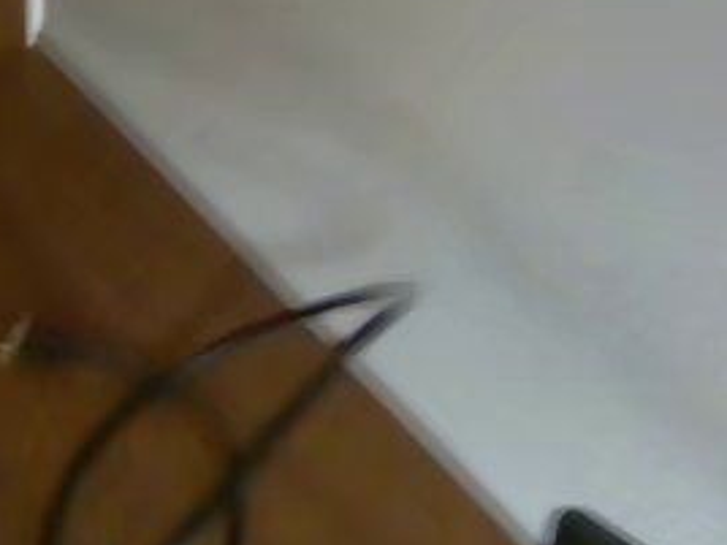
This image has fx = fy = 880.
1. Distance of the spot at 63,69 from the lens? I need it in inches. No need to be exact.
It's about 17 inches away.
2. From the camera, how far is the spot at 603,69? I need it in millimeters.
Estimated at 251 millimeters.
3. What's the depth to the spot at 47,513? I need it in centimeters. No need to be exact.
I'd say 34 centimeters.
